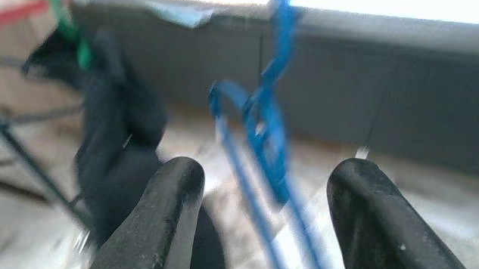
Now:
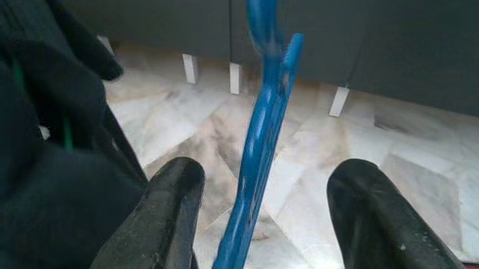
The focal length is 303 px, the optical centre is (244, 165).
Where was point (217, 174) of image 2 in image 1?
[238, 226]
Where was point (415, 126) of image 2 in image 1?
[436, 192]
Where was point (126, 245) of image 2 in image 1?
on the gripper
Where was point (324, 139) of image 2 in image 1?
hidden
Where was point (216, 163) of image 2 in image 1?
[237, 216]
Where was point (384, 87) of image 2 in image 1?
[402, 151]
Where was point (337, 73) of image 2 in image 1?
[356, 137]
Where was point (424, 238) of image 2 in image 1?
on the gripper
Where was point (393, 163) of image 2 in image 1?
hidden
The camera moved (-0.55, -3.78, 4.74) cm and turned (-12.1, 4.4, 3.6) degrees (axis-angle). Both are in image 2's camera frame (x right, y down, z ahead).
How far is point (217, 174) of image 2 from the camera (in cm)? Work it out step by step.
Same point in image 1: (238, 226)
Lens distortion: small
With the camera's turn undone = (238, 226) rotated by (12.1, -4.4, -3.6) degrees = (217, 162)
Parallax in y = 162 - 174 = -12 px
Pixels from centre = 162 - 165 = -3 px
Depth = (focal length * move down - pixels from centre * move ahead) / parallax = (303 * (-3.78) - (-3) * 4.74) / (-12) = (-1145.34 - (-14.22)) / (-12) = -1131.12 / (-12) = 94.3 cm
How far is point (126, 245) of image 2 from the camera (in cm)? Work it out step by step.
Same point in image 1: it moves with the camera, so can't triangulate
Depth ~ 6.1 cm
